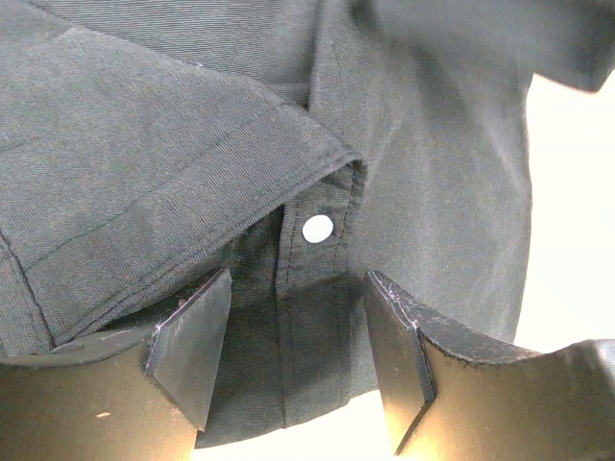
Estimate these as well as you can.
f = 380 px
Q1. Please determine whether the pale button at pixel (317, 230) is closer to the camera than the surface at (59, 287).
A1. No.

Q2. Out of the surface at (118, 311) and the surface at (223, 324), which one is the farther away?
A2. surface at (223, 324)

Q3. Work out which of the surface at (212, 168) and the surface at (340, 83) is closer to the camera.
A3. surface at (212, 168)

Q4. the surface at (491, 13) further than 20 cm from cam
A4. No.

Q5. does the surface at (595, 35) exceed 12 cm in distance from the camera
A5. No.

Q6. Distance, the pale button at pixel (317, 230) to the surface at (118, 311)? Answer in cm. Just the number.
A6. 6.6

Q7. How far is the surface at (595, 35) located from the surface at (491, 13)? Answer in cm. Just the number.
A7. 2.6

